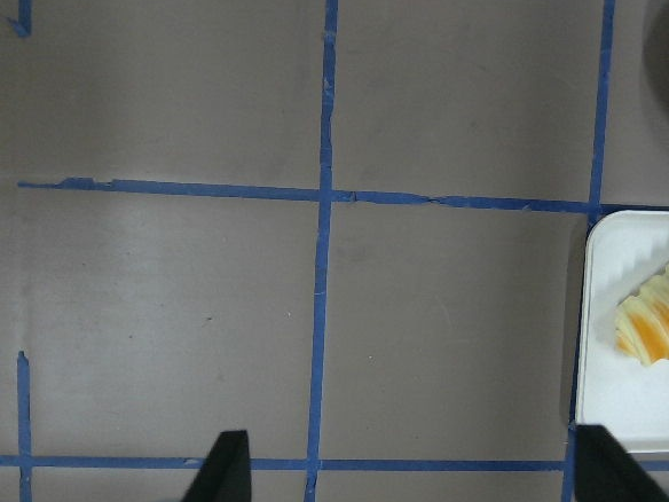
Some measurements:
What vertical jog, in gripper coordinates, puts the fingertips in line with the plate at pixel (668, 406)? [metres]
0.121 down
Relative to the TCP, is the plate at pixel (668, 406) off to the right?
Yes
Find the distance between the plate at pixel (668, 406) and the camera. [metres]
0.487
